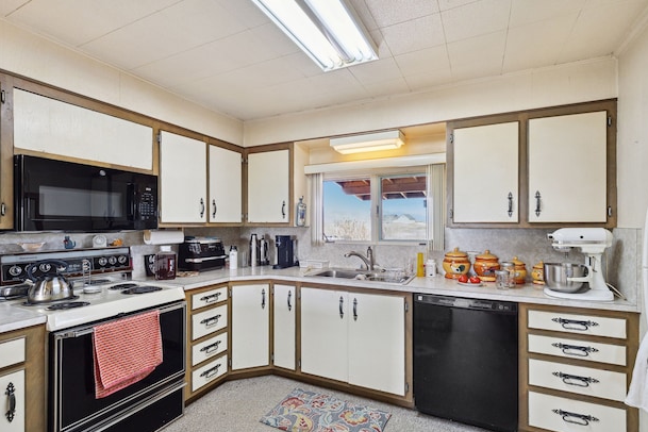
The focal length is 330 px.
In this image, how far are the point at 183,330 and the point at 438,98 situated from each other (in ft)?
8.57

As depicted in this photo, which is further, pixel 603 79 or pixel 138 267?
pixel 138 267

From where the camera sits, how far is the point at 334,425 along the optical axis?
7.24 feet

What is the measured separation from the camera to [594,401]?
1938 mm

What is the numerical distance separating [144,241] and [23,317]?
121 centimetres

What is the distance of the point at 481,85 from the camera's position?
8.22ft

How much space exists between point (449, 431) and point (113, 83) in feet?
10.7

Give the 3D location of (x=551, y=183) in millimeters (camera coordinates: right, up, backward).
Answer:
(1577, 224, -2306)

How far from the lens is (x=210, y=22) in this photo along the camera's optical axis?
179 centimetres

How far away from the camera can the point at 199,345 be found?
252 cm

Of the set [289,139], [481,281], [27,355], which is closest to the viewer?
[27,355]

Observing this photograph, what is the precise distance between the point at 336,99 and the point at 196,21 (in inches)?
54.3

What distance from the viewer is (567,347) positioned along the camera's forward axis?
6.54ft

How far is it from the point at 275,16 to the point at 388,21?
0.61 meters

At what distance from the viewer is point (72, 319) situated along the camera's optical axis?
171 centimetres

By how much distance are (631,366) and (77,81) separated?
146 inches

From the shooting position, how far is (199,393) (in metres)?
2.52

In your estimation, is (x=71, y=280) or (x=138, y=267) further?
(x=138, y=267)

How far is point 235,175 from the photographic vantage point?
338 centimetres

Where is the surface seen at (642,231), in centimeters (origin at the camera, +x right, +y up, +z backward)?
(177, -9, -185)

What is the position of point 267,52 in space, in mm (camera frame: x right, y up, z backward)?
(-360, 1039, -2111)

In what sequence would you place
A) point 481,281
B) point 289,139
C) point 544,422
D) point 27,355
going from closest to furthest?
point 27,355 < point 544,422 < point 481,281 < point 289,139

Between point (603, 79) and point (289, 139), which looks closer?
point (603, 79)
